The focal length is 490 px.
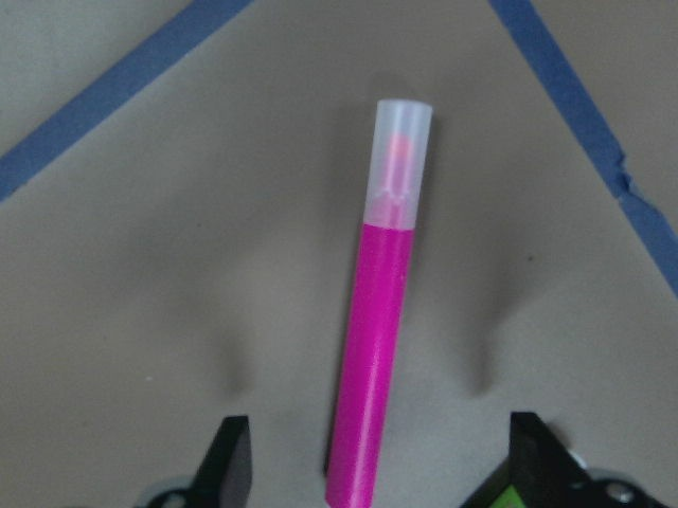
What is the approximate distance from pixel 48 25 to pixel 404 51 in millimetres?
103

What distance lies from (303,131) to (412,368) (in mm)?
83

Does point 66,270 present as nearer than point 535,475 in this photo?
No

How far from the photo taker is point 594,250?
0.506 feet

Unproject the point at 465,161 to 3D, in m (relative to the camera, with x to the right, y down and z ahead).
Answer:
(0.038, -0.028, 0.150)

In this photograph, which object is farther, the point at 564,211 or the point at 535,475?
the point at 564,211

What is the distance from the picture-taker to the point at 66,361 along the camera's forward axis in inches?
6.25

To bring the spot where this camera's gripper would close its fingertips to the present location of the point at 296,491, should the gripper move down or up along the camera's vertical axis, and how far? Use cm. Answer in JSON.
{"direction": "down", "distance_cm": 2.3}

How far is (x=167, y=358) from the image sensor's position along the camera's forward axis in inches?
6.25

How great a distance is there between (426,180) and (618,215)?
0.199ft

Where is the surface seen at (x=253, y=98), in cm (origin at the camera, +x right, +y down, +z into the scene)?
(-2.6, -4.6, 14.5)

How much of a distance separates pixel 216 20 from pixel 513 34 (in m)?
0.09

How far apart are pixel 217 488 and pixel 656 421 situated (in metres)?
0.14

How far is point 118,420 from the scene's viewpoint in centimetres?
16.2

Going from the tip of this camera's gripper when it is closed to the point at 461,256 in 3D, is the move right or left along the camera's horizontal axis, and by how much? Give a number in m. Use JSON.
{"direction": "right", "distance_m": 0.026}

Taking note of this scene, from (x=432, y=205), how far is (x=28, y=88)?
125 mm

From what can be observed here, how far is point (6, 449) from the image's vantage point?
164 mm

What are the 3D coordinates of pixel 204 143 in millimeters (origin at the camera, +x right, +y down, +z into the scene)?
(-41, -33, 147)

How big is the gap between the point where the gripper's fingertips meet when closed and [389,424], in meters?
0.006

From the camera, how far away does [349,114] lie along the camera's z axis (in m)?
0.15

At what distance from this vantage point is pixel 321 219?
152mm

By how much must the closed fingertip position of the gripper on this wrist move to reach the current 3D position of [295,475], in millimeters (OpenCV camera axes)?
(-27, 17, 7)

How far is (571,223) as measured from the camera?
0.15m

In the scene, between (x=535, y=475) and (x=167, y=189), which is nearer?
(x=535, y=475)

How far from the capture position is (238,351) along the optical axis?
0.16m
